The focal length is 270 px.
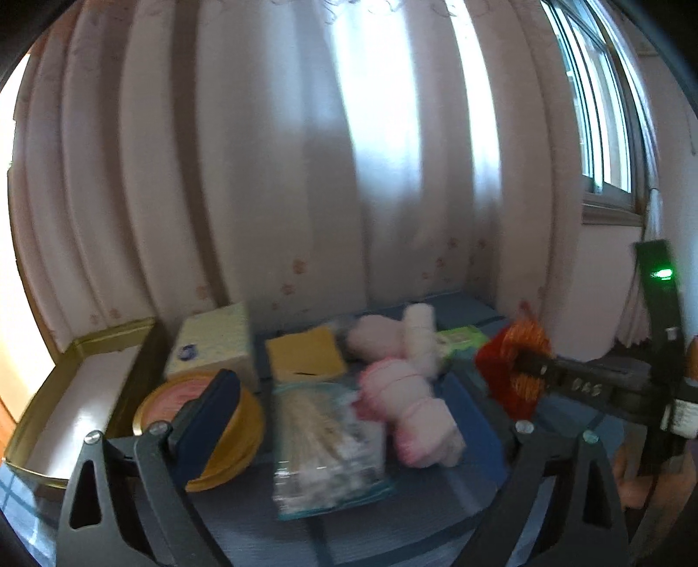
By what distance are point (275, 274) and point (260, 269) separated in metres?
0.021

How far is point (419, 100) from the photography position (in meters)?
0.286

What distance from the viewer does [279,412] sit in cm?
19.3

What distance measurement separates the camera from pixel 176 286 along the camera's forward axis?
31.2 cm

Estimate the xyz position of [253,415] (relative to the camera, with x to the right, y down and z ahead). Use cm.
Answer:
(-6.9, 9.1, 18.4)

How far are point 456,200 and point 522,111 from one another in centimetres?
17.9

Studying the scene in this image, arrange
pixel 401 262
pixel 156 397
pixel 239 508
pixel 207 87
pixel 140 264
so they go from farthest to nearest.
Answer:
pixel 401 262
pixel 140 264
pixel 207 87
pixel 156 397
pixel 239 508

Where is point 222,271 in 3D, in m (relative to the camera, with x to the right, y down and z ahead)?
(-0.160, -0.034, 0.332)

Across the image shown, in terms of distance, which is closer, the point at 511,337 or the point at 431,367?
the point at 511,337

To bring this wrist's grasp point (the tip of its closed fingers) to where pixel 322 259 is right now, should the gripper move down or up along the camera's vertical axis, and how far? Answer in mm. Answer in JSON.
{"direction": "up", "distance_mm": 86}

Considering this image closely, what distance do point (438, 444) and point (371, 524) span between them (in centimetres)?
7.4

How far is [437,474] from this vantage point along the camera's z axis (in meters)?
0.162

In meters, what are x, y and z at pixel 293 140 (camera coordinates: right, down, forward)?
(-0.058, -0.187, 0.275)

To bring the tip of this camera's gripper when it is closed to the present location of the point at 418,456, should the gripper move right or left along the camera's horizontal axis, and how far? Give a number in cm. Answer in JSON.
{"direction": "right", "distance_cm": 5.1}

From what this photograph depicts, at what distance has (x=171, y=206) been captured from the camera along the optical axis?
0.863 ft

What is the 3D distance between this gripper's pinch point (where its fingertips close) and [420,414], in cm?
8.7

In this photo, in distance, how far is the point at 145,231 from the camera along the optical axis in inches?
10.42

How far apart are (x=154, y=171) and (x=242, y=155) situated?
114 millimetres

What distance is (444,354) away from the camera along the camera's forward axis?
259mm

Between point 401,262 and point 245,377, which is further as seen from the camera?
point 401,262

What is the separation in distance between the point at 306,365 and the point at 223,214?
0.210 m

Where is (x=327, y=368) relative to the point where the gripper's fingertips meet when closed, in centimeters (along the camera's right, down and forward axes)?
(-1.3, 3.1, 11.1)

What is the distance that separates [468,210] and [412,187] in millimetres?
108

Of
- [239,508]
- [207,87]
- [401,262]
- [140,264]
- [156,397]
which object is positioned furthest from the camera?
[401,262]

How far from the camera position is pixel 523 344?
0.191 m

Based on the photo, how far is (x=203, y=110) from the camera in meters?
0.235
